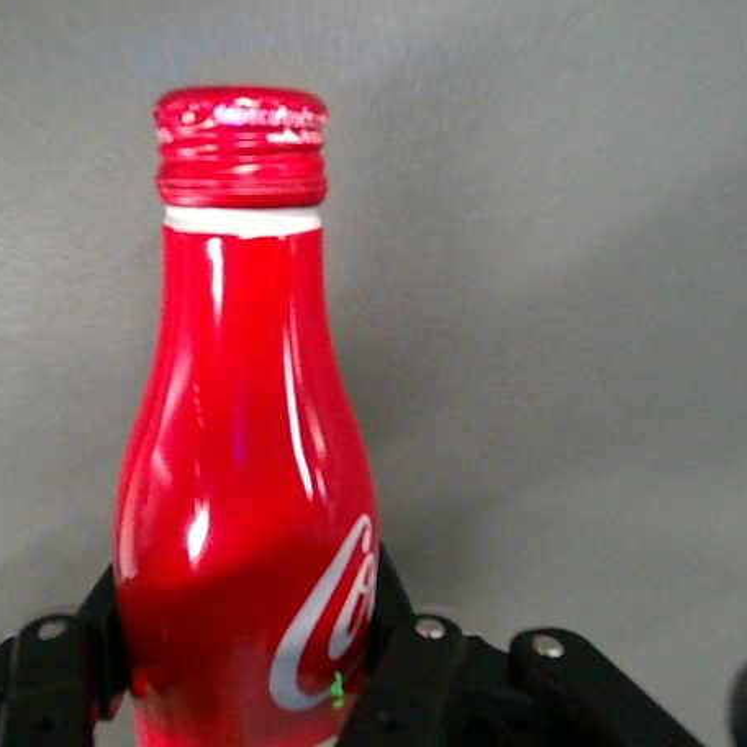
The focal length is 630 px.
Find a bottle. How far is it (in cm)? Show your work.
Pixel: (248, 510)
Edge pixels: (138, 416), (353, 416)
Span in pixels = 353 − 138 = 215 px
Physical span ≈ 3.7 cm
Distance from the camera = focal length × physical span / span in pixels = 630 × 3.7 / 215 = 10.8 cm
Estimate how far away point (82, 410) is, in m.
0.18
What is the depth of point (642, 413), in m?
0.18
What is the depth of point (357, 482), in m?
0.11
